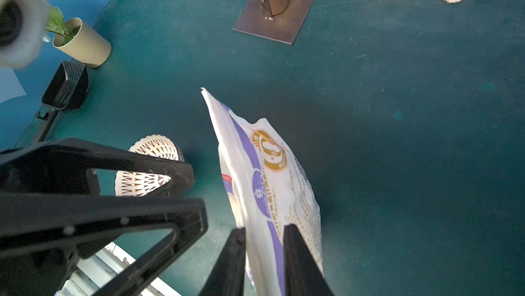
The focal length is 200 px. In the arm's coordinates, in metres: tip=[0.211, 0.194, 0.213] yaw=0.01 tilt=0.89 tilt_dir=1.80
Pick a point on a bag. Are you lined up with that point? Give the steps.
Bag: at (268, 188)
Spot straight below the gripper: (258, 243)
Offset right in the picture ~ 0.001 m
Offset up in the picture ~ 0.026 m
Picture right, in the arm's axes = (cos(yaw), sin(yaw)) = (cos(0.01), sin(0.01)) = (1.000, 0.010)
Picture up, in the arm's axes = (-sin(yaw), cos(yaw)) = (-0.010, 1.000)
Move = offset right * picture right + offset up * picture up = 0.001 * (1.000, 0.010) + 0.026 * (-0.010, 1.000) = (0.001, 0.026) m
Target = tip + move = (0.211, 0.194) + (0.001, 0.026) = (0.212, 0.220) m
Length of the move = sqrt(0.001**2 + 0.026**2) = 0.026 m
Lined up (within 0.02 m)? 0.026 >= 0.02, so no
